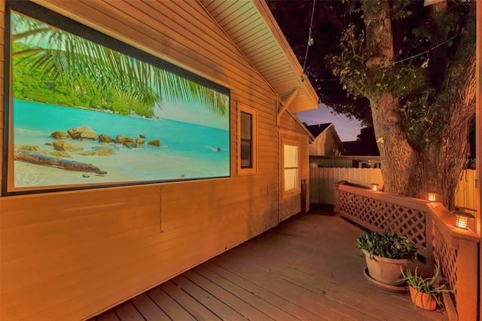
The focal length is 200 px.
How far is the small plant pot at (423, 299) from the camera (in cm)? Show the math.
Edge pixels: (409, 294), (437, 305)
True size ≈ 33.6 cm
Apparent size = √((437 − 409)² + (305 − 294)²) = 30 px
Depth = focal length × true size ÷ apparent size = 200 × 33.6 ÷ 30 = 224.0 cm
